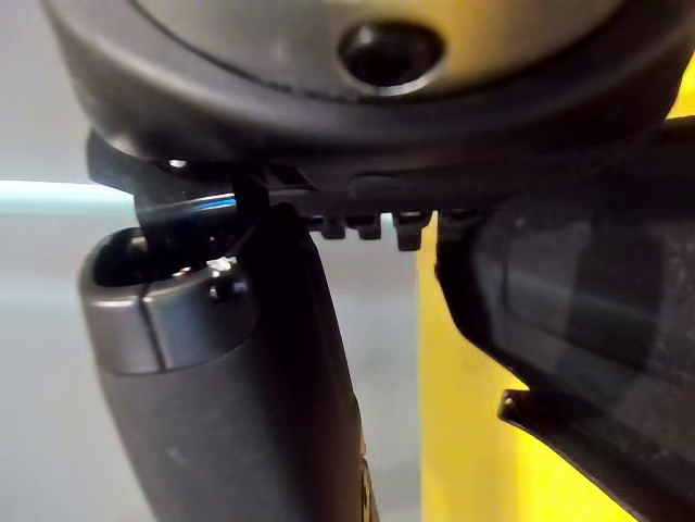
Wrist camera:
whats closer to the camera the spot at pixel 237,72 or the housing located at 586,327 The spot at pixel 237,72 is closer.
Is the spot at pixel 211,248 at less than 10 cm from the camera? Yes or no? yes
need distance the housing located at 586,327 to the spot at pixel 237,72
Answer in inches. The distance is about 5 in.
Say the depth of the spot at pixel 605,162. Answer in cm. Somewhere near 7 cm.
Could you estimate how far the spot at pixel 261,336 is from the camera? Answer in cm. Roughly 6 cm from the viewpoint.
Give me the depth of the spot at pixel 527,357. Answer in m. 0.14 m or so.
